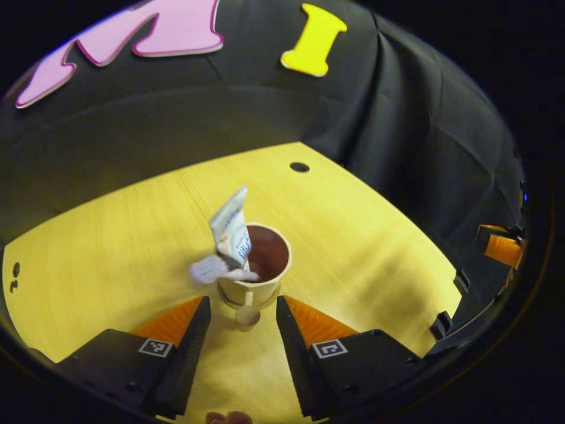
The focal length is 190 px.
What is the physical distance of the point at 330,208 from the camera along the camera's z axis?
39.3cm

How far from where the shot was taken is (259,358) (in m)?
0.164

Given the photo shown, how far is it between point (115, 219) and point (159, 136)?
0.686ft

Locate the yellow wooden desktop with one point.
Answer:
[116, 247]

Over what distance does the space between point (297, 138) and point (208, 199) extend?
1.253 ft

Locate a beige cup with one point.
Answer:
(254,268)

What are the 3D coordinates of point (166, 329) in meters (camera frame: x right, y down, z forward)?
(-0.062, 0.078, 0.073)

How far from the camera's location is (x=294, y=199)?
390 mm

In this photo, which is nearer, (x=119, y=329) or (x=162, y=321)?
(x=162, y=321)

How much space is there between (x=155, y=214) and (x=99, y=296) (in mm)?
200

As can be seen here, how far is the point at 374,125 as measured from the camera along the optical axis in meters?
0.622

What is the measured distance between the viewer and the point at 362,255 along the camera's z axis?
0.315 metres

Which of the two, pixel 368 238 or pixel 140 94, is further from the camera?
pixel 368 238

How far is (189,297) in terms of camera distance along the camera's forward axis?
20.6 cm

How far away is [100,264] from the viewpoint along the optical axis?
0.185 metres

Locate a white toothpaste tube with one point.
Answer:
(230,227)

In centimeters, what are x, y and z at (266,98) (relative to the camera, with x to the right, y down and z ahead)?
(-2.1, -30.2, 36.6)

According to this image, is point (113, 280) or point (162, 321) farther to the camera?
point (113, 280)

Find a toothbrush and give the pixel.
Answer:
[213,268]

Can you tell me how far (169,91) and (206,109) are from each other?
0.306 feet

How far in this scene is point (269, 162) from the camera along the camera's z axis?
483mm
